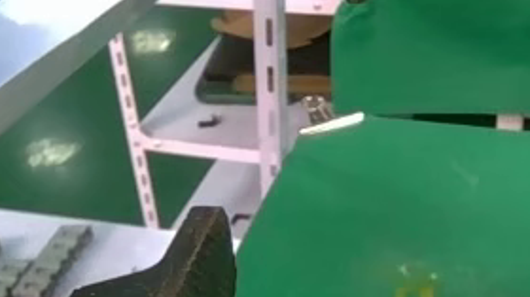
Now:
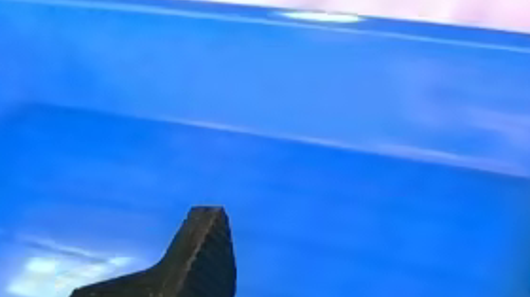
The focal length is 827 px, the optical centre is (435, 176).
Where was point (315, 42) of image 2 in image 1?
out of view
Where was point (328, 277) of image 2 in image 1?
out of view
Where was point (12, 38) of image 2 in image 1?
out of view
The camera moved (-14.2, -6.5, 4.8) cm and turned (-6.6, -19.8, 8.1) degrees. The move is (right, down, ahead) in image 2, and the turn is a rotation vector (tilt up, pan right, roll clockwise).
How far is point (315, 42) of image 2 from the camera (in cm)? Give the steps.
Match in image 1: out of view, so can't triangulate
Depth by eye ≈ 37.8 cm
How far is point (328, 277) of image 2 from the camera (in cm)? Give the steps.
Match in image 1: out of view, so can't triangulate
Depth by eye ≈ 35.4 cm
